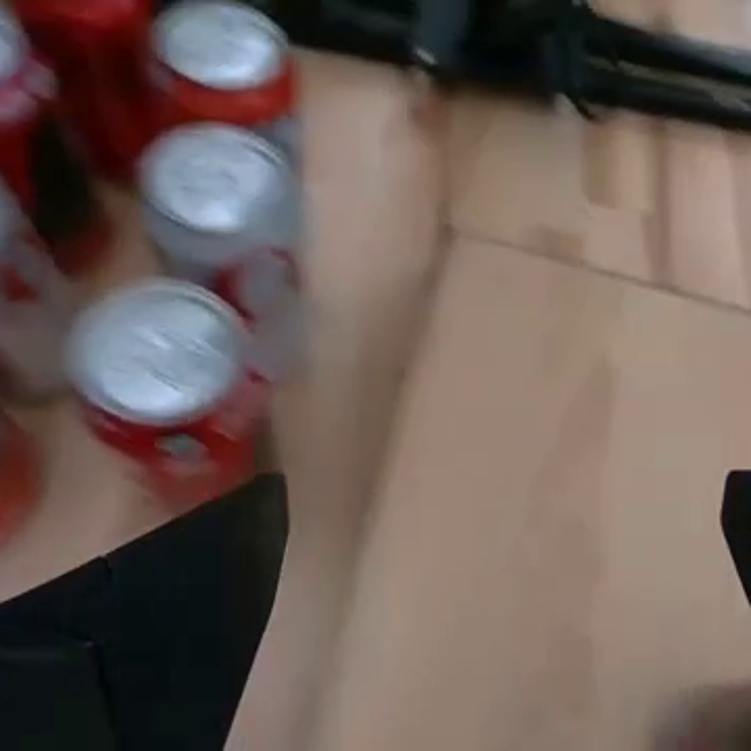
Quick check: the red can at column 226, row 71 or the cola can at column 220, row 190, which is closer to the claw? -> The cola can is nearest.
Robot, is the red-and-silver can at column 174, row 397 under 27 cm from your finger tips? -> yes
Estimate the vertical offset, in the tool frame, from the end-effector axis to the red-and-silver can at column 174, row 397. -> Move 2.7 cm down.
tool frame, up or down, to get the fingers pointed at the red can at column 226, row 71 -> Move up.
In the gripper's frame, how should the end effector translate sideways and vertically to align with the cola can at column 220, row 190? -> You'd move 10.1 cm left and 3.3 cm up.
